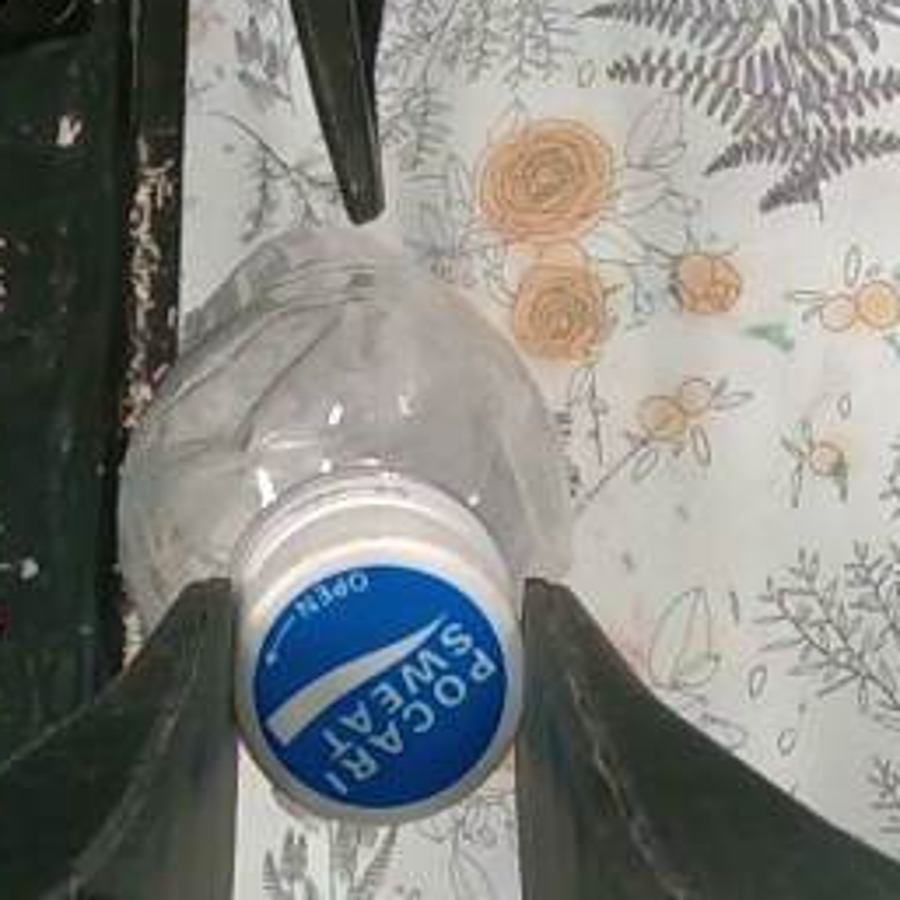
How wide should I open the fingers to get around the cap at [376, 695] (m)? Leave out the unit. 0.027
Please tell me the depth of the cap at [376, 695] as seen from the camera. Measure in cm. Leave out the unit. 12.7
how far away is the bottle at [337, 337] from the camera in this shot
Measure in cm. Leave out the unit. 18.5
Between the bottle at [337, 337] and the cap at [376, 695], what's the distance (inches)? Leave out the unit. 2.7
